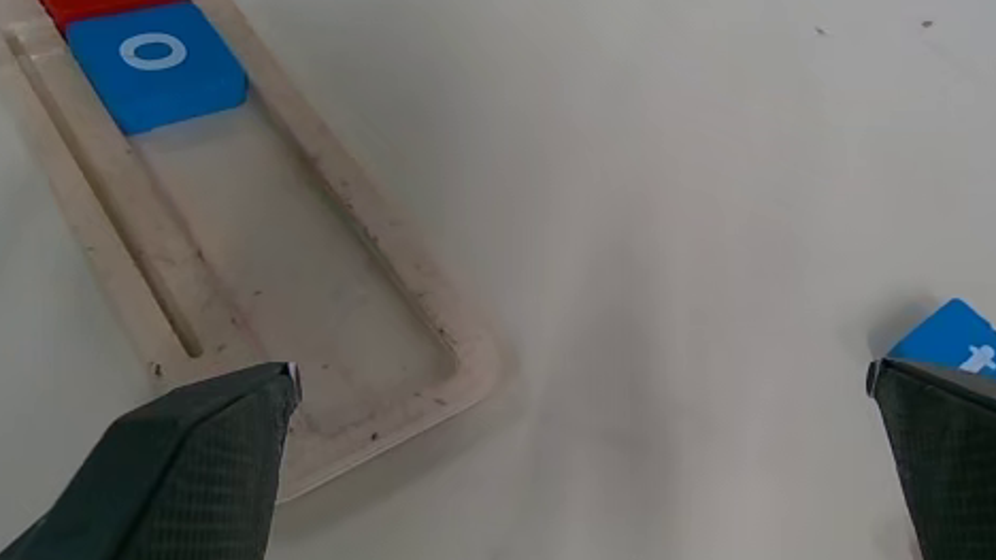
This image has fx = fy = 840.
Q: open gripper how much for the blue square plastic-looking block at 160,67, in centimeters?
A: I'd estimate 3.1 centimeters.
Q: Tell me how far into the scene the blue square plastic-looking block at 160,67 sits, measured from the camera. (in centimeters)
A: Maybe 19.0 centimeters.
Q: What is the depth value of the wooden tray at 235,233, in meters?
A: 0.180 meters or so.
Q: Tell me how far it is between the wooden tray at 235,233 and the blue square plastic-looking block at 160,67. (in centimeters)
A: That's roughly 4.5 centimeters.
